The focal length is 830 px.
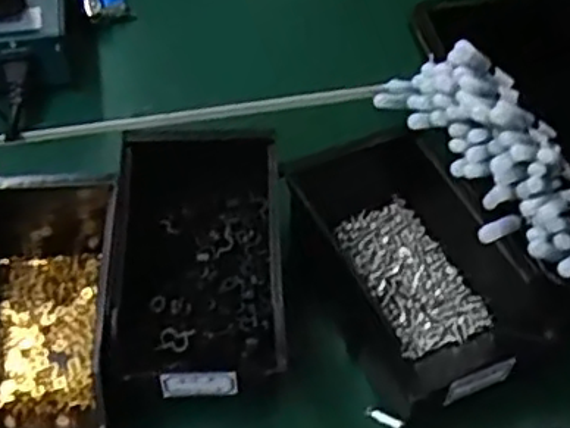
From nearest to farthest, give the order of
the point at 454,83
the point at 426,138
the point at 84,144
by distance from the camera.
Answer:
the point at 454,83
the point at 426,138
the point at 84,144

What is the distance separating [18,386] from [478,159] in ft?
1.010

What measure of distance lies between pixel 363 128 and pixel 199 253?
0.187 meters

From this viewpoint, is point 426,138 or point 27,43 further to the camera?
point 27,43

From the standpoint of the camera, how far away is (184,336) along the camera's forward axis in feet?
1.651

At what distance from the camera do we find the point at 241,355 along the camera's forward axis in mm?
493

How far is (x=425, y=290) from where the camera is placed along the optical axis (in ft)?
1.807

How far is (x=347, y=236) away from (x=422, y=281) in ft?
0.200

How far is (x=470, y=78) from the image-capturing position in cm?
50.0

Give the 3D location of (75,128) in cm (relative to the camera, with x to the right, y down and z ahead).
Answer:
(-16.7, -6.8, 65.4)

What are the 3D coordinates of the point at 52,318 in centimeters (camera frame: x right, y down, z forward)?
(-15.1, 6.8, 53.4)

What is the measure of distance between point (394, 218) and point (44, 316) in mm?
248

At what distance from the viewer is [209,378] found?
47.1cm

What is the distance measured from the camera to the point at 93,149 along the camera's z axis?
627 millimetres

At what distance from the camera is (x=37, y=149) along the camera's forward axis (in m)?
0.640

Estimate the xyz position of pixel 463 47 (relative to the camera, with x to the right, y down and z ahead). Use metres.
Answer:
(0.109, -0.101, 0.506)

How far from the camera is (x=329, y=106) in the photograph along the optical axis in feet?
2.158

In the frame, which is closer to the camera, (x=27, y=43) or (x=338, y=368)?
(x=338, y=368)

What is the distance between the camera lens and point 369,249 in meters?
0.573

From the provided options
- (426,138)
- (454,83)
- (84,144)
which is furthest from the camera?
(84,144)

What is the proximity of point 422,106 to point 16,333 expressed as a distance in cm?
29.3

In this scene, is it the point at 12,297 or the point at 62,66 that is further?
the point at 62,66

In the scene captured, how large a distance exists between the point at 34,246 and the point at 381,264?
241 millimetres
